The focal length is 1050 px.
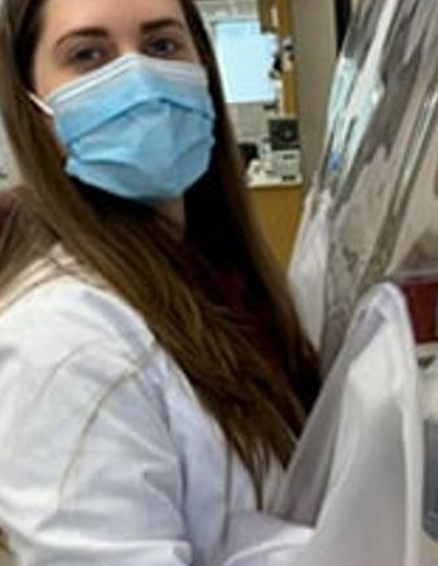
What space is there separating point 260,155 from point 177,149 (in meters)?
4.61

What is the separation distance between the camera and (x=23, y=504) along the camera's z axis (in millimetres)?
798

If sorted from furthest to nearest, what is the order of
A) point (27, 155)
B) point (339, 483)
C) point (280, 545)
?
1. point (27, 155)
2. point (280, 545)
3. point (339, 483)

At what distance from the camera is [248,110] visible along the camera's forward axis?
235 inches

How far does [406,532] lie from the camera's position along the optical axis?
56 centimetres

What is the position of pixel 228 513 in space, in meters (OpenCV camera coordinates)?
(0.01, 0.19, 0.85)

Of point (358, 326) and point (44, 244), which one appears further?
point (44, 244)

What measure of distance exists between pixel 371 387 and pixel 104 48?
57cm

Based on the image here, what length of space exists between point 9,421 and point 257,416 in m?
0.21

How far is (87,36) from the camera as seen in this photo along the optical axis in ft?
3.41

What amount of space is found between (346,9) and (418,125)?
2515 mm

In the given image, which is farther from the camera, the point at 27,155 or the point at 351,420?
the point at 27,155

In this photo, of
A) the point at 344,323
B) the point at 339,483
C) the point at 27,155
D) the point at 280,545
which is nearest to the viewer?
the point at 339,483

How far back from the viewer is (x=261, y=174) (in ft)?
17.9

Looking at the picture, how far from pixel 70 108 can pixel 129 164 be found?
0.07 m

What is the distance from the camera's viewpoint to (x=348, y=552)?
1.87 feet

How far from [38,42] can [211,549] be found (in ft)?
1.72

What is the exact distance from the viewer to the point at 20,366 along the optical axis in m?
0.82

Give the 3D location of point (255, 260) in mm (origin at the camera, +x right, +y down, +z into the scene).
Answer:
(41, -24, 1168)

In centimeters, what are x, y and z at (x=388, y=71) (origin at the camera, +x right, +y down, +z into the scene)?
(16, -19, 97)

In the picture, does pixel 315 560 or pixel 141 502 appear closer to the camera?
pixel 315 560

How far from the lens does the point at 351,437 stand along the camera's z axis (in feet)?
1.94

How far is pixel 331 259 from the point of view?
105cm
